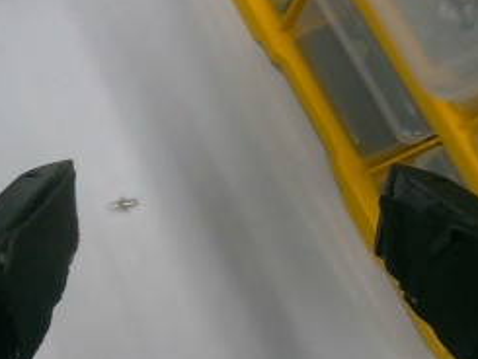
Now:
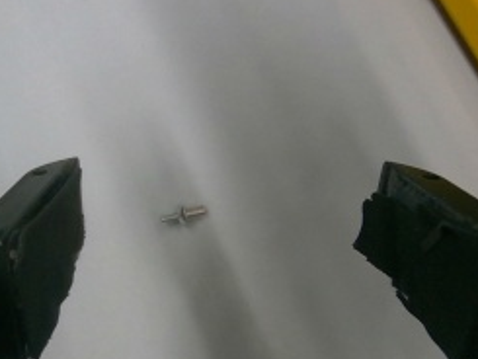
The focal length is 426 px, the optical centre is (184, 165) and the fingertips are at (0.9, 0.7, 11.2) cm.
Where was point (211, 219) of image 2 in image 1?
[142, 209]
